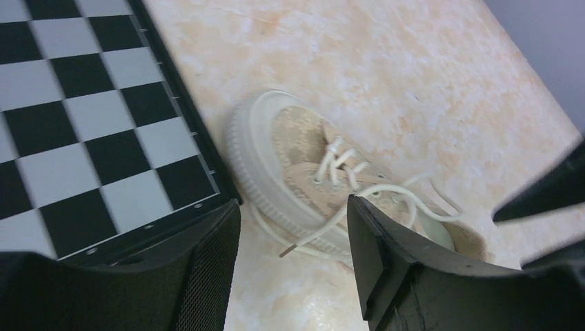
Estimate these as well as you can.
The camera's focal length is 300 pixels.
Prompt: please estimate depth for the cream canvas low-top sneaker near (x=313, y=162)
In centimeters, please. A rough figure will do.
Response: Depth: 25 centimeters.

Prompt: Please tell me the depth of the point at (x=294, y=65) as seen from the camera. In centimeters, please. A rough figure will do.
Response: It's about 34 centimeters away.

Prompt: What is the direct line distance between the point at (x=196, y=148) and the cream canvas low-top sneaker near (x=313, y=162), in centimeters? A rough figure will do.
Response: Roughly 10 centimeters.

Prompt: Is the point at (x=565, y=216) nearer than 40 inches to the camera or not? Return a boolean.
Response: True

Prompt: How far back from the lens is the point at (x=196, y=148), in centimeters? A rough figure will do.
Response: Roughly 24 centimeters.

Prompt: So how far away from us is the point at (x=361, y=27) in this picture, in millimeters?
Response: It's 419 millimeters away.

